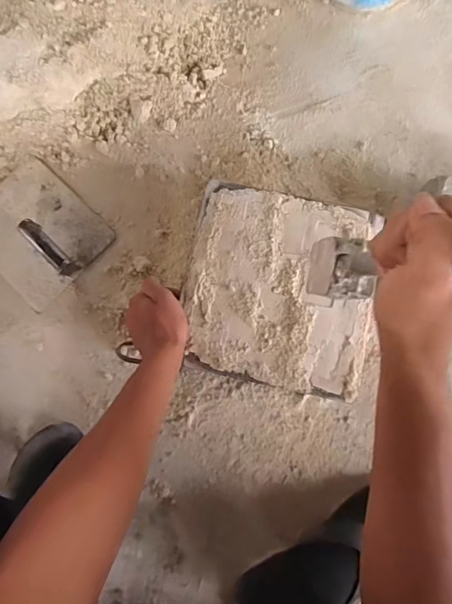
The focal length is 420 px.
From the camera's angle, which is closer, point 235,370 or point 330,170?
point 235,370

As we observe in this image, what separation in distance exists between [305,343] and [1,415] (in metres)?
0.447

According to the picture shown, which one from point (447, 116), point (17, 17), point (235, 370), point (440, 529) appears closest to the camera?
point (440, 529)

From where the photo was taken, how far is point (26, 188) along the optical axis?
670 mm

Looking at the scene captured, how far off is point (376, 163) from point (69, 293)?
531 millimetres

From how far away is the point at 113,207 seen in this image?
0.664 m

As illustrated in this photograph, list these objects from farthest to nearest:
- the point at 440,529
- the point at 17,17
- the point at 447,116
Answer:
1. the point at 447,116
2. the point at 17,17
3. the point at 440,529

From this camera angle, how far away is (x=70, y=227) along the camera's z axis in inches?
26.17

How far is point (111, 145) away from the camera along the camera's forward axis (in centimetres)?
66.6

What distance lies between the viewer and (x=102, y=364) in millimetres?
656

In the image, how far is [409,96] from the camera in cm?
65.6

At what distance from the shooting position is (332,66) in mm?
674

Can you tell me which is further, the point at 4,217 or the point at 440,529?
the point at 4,217

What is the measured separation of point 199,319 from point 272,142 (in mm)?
328

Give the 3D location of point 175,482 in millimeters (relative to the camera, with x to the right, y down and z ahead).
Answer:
(-71, 251, 655)

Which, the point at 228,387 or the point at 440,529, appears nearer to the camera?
the point at 440,529

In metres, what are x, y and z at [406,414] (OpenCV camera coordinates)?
(0.120, 0.072, 0.291)

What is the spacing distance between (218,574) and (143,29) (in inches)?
32.40

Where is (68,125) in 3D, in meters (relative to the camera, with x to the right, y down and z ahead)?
(-0.256, -0.288, 0.653)

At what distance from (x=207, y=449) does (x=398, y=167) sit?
0.528 metres

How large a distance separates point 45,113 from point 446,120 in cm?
65.9

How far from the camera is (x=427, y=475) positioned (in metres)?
0.290

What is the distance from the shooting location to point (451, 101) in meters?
0.654
